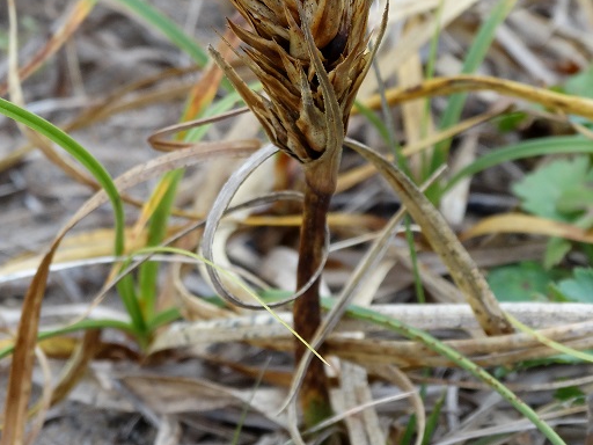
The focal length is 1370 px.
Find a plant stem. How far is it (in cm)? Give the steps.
Location: (310, 296)
Edges: (310, 425), (313, 166)
Apparent span = √((313 − 310)² + (425 − 166)²) = 259 px
True span ≈ 4.0 cm
Depth = focal length × true span ÷ apparent span = 1370 × 4.0 ÷ 259 = 21.2 cm
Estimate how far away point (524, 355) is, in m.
0.222
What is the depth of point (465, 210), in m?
0.288
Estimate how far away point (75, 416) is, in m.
0.257
